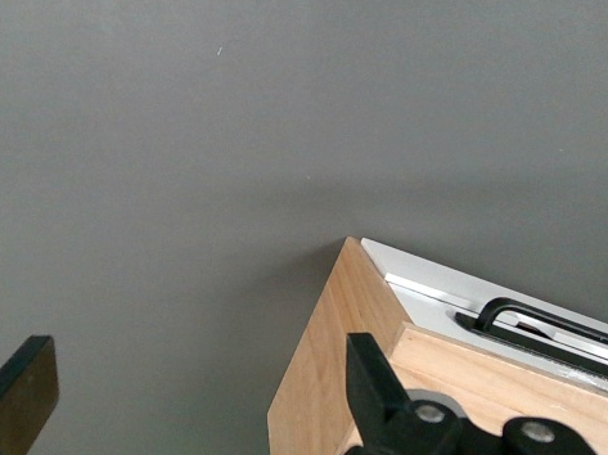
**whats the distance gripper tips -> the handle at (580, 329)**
0.415 m

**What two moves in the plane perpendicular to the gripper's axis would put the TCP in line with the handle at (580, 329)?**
right 0.311 m, down 0.092 m

